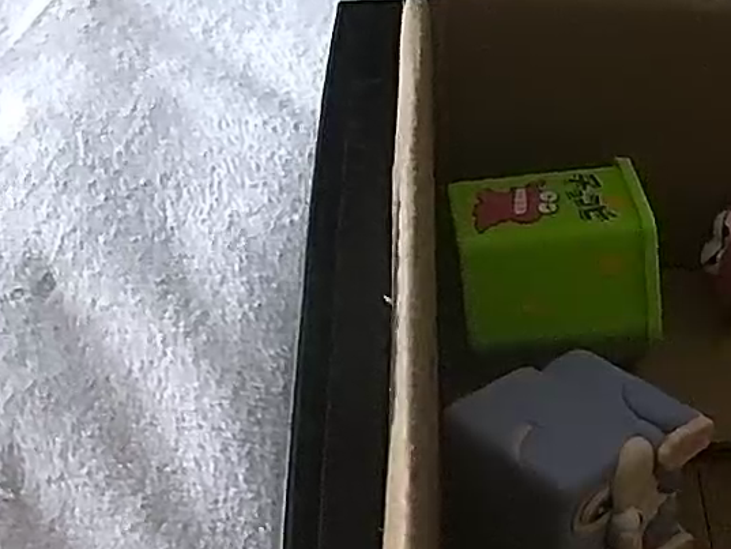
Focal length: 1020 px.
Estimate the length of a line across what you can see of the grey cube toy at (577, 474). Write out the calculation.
True span ~ 5.6 cm
Edge pixels: (457, 544), (691, 409)
Span in the image = sqrt((691 - 457)**2 + (544 - 409)**2) = 270 px
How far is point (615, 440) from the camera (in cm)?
19.5
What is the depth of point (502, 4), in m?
0.219
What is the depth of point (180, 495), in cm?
25.1
